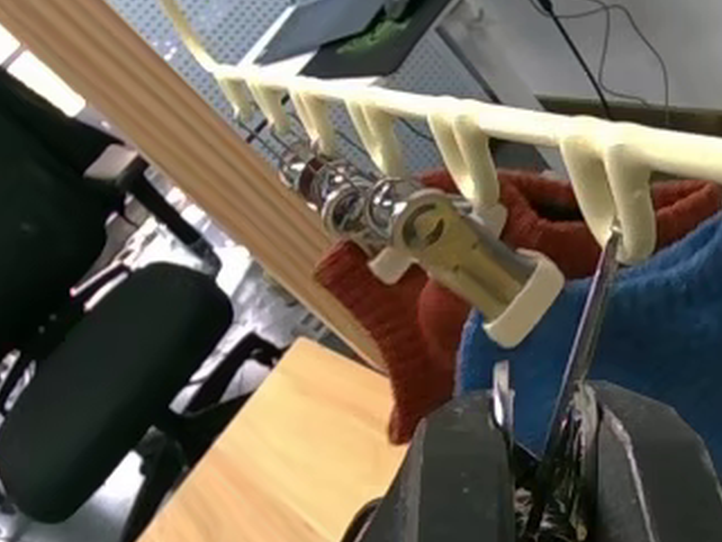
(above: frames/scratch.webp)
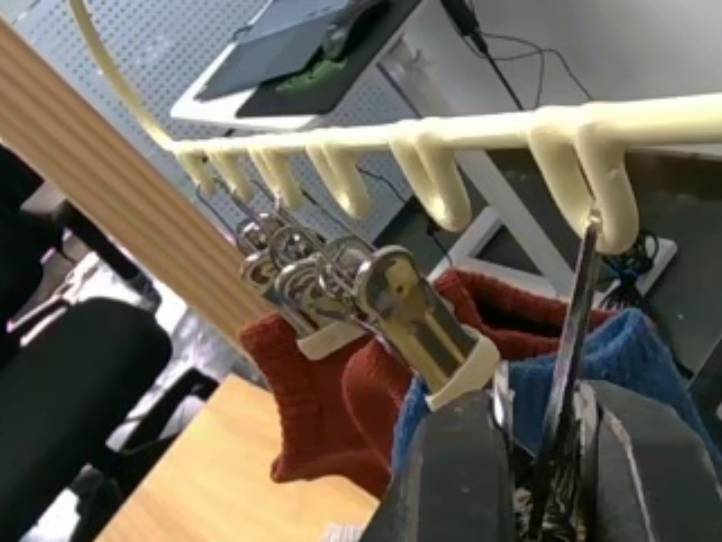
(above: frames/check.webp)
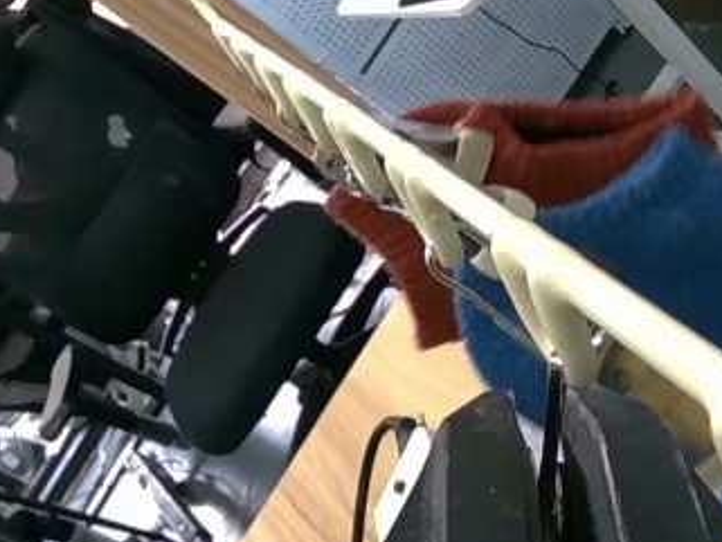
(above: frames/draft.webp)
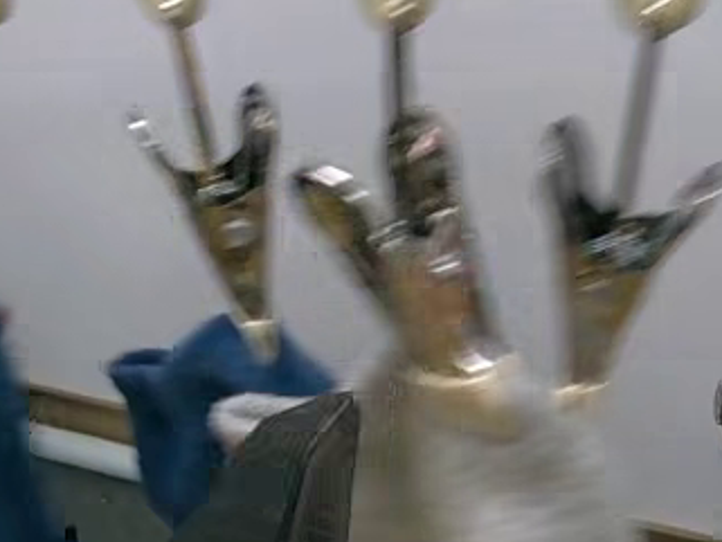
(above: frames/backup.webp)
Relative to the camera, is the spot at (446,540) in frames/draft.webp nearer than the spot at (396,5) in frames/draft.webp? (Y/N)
Y.

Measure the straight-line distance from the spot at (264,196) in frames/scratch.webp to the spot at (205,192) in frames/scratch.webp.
I get 3.4 centimetres.

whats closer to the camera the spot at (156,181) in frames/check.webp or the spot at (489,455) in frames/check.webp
Going with the spot at (489,455) in frames/check.webp.

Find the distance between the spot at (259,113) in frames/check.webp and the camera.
That's 122.2 centimetres.

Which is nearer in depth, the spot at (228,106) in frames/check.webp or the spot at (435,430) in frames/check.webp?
The spot at (435,430) in frames/check.webp is closest.

